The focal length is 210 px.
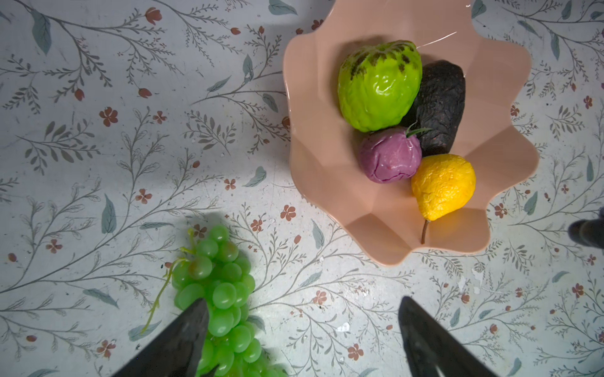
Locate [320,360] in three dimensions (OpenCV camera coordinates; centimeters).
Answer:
(2.1, 18.1, 23.8)

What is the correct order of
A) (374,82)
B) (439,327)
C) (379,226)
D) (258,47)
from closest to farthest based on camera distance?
(439,327)
(374,82)
(379,226)
(258,47)

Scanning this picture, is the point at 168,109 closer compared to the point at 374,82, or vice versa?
the point at 374,82

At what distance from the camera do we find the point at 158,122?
214 mm

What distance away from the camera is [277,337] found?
9.09 inches

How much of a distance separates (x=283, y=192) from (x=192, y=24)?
189 millimetres

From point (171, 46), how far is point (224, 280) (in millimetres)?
223

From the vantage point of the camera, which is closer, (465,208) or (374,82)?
(374,82)

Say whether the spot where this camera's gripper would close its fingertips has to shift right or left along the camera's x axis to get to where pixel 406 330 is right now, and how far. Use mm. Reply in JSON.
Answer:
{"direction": "right", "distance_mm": 43}

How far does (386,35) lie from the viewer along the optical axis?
22.5 centimetres

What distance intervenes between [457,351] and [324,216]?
6.99 inches

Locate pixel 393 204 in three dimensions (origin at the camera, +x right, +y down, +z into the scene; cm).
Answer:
(9.9, 1.6, 22.9)

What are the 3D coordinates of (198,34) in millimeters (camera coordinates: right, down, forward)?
(-108, -151, 221)

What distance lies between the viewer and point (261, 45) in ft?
0.76

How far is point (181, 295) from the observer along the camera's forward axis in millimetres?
166

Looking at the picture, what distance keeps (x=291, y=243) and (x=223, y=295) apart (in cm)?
8.8

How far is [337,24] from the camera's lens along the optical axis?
0.635ft

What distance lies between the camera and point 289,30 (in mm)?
236

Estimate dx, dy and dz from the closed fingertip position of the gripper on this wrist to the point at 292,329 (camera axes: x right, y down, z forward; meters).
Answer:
(-0.010, 0.095, 0.138)

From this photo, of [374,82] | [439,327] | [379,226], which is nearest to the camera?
[439,327]

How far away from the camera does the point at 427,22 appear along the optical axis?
0.22m

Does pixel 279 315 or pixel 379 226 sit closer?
pixel 379 226

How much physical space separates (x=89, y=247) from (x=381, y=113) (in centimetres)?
29.8

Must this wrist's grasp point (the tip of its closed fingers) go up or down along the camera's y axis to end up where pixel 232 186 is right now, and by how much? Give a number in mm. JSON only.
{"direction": "up", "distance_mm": 52}

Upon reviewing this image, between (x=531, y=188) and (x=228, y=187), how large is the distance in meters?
0.39

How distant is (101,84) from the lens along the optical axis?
0.677 ft

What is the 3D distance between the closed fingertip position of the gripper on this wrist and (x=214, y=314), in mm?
103
